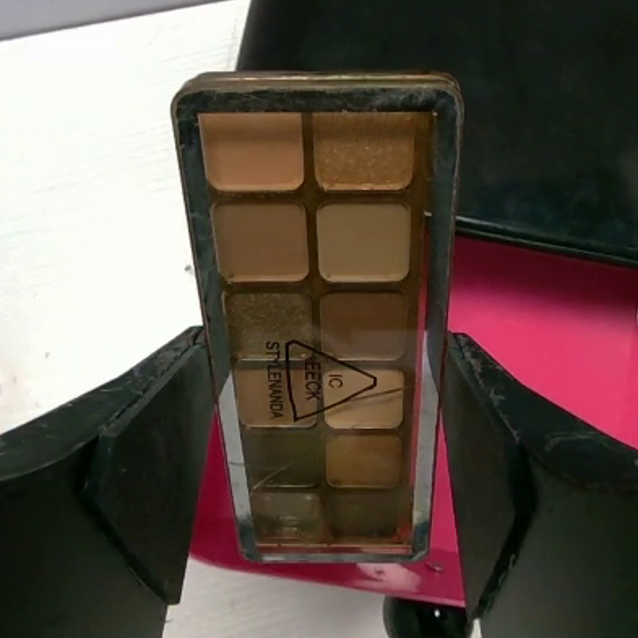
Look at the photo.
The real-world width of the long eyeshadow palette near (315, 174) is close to 5.1 cm.
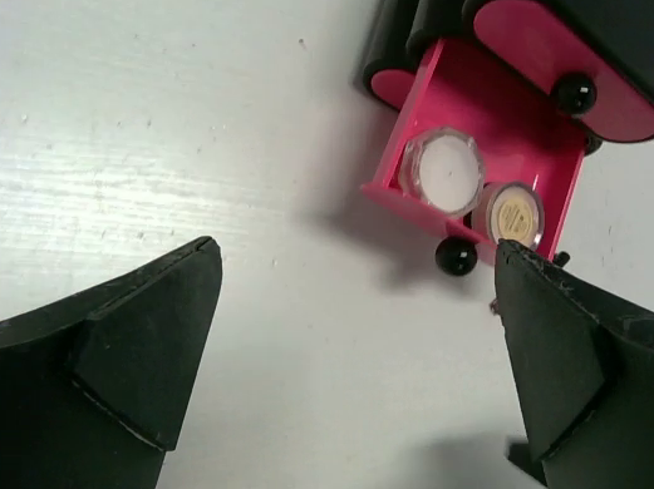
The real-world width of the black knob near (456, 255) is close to 2.9 cm.
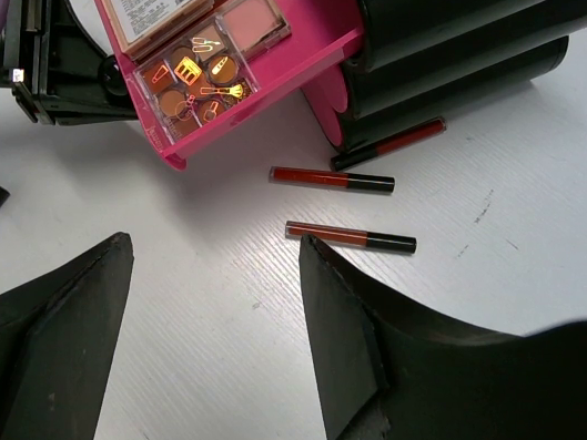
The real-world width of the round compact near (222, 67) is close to 1.9 cm.
